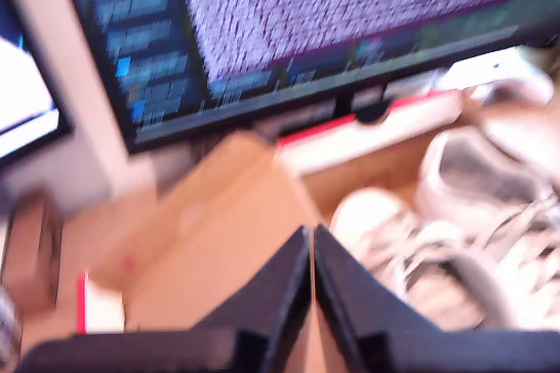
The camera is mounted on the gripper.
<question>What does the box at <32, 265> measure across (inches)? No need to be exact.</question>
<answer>2 inches</answer>
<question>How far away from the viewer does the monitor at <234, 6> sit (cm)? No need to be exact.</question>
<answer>44 centimetres</answer>
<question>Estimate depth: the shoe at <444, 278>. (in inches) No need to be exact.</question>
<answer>14 inches</answer>
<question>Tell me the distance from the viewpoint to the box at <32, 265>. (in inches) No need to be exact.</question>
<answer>18 inches</answer>
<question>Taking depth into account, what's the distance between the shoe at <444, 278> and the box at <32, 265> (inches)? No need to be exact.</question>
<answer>15 inches</answer>
